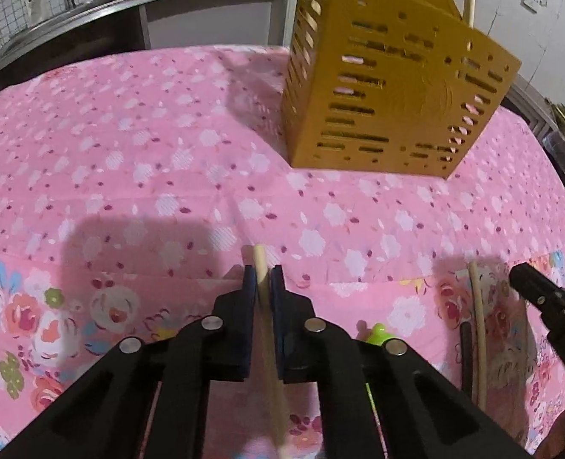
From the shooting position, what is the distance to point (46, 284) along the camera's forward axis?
108mm

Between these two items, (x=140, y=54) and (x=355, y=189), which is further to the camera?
(x=140, y=54)

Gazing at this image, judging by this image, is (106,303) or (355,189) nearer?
(106,303)

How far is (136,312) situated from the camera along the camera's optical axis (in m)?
0.117

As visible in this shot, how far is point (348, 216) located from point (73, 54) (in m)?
0.961

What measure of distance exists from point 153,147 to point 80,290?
0.371 feet

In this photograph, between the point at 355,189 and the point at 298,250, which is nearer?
the point at 298,250

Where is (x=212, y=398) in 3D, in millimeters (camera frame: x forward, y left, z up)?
(104, 32, -82)

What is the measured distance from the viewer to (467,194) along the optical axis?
19.7 cm

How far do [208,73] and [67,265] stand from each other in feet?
0.716

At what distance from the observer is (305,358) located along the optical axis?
67 millimetres

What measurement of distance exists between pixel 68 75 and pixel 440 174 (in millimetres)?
450

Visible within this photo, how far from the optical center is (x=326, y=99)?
0.132m

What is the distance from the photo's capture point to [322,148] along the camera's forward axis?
0.166 meters

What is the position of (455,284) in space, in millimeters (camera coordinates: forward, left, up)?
(152, -121, -40)

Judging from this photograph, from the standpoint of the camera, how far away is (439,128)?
0.154 meters

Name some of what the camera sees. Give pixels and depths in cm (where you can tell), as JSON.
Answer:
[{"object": "yellow caddy", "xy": [386, 79], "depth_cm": 12.0}, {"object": "chopstick", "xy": [269, 347]}]

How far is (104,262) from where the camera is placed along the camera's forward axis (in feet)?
0.408
